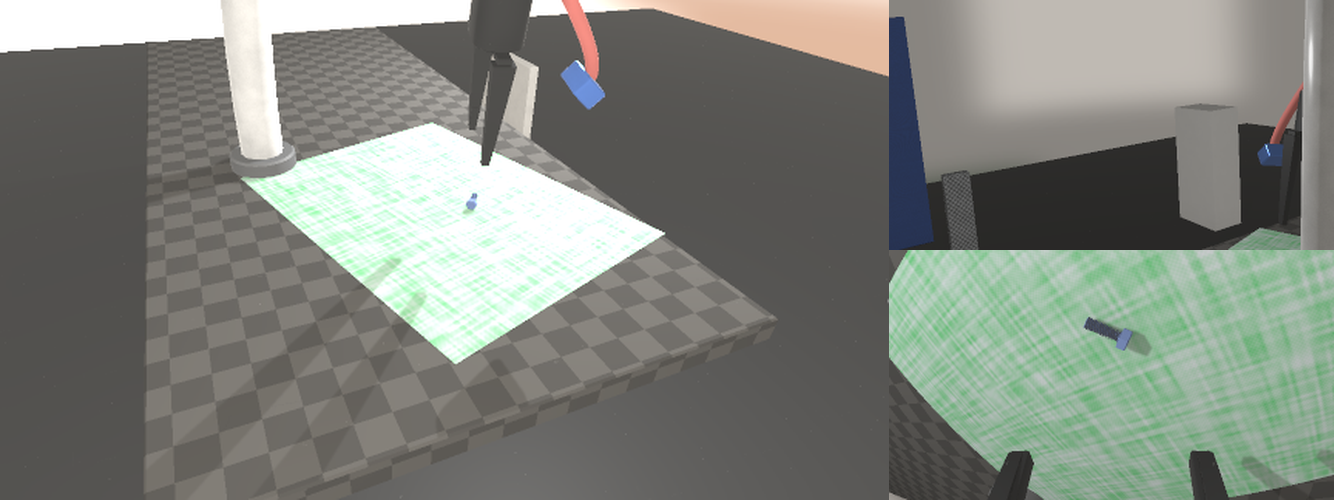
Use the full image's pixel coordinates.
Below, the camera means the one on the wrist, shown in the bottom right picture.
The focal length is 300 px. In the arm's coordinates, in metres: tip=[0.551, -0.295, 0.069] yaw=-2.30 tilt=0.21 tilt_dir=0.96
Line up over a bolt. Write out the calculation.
Bolt: at (1109, 332)
Going straight down, the gripper lands at: (1150, 337)
Gap right in the image ≈ -0.022 m
Gap up in the image ≈ 0.006 m
Image right, in the arm's axes = (cos(yaw), sin(yaw)) = (cos(-2.30), sin(-2.30)) = (-0.666, -0.746)
Image up, in the arm's axes = (-sin(yaw), cos(yaw)) = (0.746, -0.666)
Move = gap right * image right + gap up * image up = -0.022 * (-0.666, -0.746) + 0.006 * (0.746, -0.666) = (0.019, 0.012) m
Goal = tip + move = (0.551, -0.295) + (0.019, 0.012) = (0.570, -0.283) m
Distance to move = sqrt(0.019^2 + 0.012^2) = 0.022 m
Lined up to begin with (within 0.02 m)? 0.022 >= 0.02, so no
